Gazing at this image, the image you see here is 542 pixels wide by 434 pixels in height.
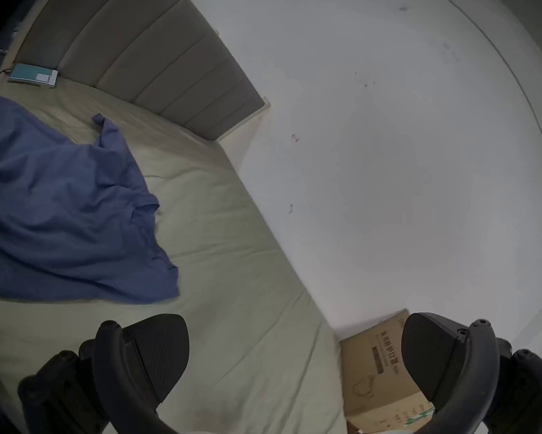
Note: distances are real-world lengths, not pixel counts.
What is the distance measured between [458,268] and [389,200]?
69.0 cm

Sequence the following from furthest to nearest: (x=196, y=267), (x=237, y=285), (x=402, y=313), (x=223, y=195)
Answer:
1. (x=402, y=313)
2. (x=223, y=195)
3. (x=237, y=285)
4. (x=196, y=267)

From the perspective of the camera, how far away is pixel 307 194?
1.057 m

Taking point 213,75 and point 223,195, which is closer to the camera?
point 213,75

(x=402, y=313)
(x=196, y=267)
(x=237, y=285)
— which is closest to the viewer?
(x=196, y=267)

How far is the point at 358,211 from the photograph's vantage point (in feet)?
3.264

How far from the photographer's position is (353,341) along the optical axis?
1.009 meters

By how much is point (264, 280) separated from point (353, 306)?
0.694m

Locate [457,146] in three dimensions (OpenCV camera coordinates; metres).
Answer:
(1.099, -0.447, 0.771)

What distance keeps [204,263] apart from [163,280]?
0.484 feet

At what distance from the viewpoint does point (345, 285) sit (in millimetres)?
1048

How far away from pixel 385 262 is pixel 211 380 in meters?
1.039

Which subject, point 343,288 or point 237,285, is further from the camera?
point 343,288

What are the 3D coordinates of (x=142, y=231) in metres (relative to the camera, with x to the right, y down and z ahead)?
(-0.266, 0.026, 0.356)

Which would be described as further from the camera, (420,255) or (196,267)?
(420,255)

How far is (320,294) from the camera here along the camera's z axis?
3.577 ft

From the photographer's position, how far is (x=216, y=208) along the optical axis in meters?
0.699

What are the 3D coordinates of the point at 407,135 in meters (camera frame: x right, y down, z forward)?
(0.755, -0.476, 0.870)

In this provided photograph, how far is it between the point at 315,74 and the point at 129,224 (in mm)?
1203

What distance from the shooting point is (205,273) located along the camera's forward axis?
47.2 cm

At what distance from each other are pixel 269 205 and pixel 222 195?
367 mm

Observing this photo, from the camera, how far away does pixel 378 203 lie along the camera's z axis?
96.0cm

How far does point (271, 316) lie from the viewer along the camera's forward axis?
61.3cm
